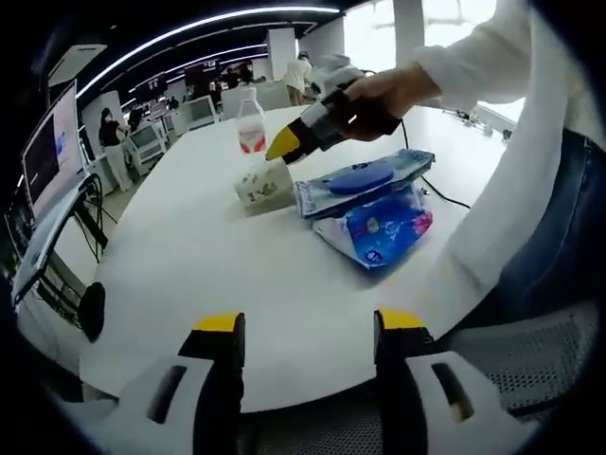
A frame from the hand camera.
Range to the spot at (206,191)? In mm, please. 365 mm
Please tell me the depth of the spot at (150,144) as seen from the camera. In mm, please. 1918 mm
Please compute the straight-line distance between the spot at (206,191) and the spot at (364,314). In mm, please. 357 mm
Is the spot at (172,260) further back in the scene than the spot at (240,90)? Return a boolean. False
Pick the farther one: the spot at (218,88) or the spot at (364,314). The spot at (218,88)
What's the straight distance from the spot at (240,90) over to the spot at (172,260)? In mm, please. 1234 mm
